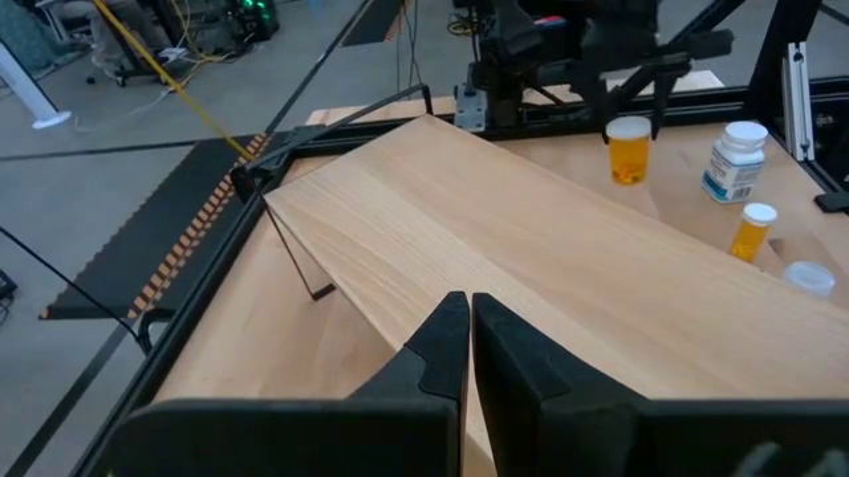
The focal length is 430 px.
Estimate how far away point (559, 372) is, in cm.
6.6
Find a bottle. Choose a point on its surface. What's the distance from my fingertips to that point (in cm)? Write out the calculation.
Where the fingertips would meet: at (467, 317), depth ≈ 11.0 cm
Bottle: at (730, 178), depth ≈ 47.8 cm
Forward = object depth − fingertip depth = 47.8 − 11.0 = 36.8 cm
Right of the fingertips ≈ 33.0 cm
Down from the fingertips ≈ -9.1 cm
Total distance = √(forward² + right² + down²) = √(36.8² + 33.0² + (-9.1)²) = 50.3 cm
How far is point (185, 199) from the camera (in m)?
2.31
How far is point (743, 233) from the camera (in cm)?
41.6
